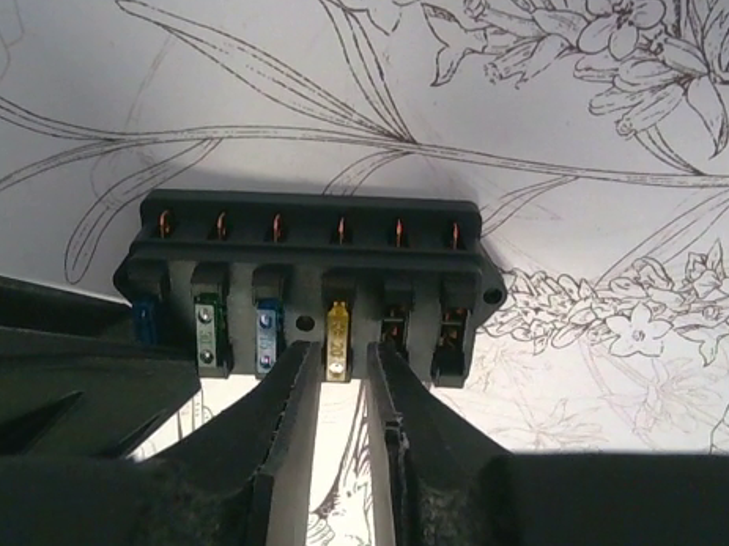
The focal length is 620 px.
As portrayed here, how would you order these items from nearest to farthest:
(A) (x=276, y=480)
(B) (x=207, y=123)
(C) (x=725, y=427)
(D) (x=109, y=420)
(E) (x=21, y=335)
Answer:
(A) (x=276, y=480) < (E) (x=21, y=335) < (D) (x=109, y=420) < (B) (x=207, y=123) < (C) (x=725, y=427)

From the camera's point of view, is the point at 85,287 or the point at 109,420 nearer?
the point at 109,420

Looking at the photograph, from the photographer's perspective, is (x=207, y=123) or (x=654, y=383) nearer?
(x=207, y=123)

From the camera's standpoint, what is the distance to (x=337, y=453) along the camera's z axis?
219 millimetres

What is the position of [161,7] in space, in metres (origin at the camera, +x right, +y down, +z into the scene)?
(-0.051, -0.066, 0.154)

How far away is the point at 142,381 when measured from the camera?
14.8 cm

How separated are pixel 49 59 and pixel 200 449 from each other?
12.6cm

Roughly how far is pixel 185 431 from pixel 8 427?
0.311 ft

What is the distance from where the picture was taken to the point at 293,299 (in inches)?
6.21

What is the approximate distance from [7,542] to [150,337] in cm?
13.1

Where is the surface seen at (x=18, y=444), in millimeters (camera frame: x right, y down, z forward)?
(-71, 35, 125)

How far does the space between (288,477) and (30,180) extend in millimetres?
132

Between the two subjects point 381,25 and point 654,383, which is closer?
point 381,25

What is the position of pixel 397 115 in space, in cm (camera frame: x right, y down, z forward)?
(0.9, -4.2, 16.6)

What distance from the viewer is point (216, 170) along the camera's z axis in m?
0.172

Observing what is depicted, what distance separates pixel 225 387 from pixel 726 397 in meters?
0.169

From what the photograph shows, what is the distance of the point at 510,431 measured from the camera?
0.704 feet

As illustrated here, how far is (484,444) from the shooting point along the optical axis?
0.087 m

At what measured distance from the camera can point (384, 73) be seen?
161mm

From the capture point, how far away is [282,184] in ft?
0.572

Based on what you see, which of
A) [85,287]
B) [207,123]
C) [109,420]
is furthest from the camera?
[85,287]

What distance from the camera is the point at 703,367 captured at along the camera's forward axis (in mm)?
204

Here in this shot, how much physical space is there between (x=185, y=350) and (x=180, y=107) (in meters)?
0.065
